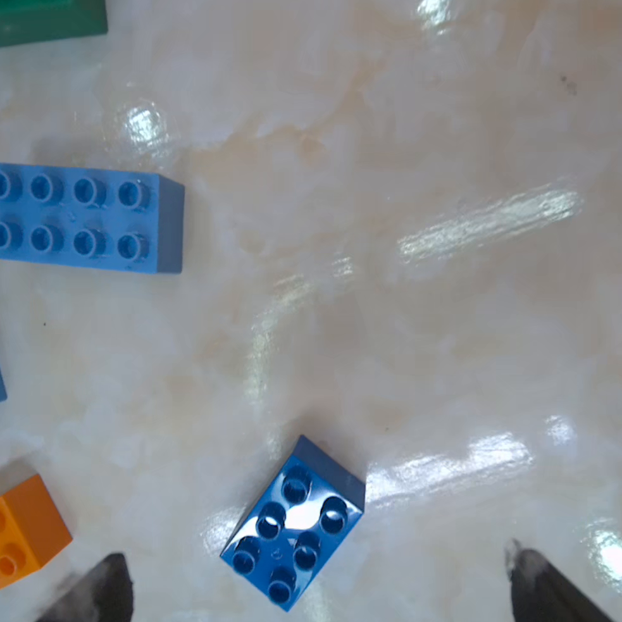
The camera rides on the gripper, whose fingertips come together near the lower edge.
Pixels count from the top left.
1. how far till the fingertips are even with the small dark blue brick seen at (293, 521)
47 millimeters
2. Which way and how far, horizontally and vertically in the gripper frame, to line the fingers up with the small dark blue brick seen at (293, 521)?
Left 9 millimeters; down 35 millimeters
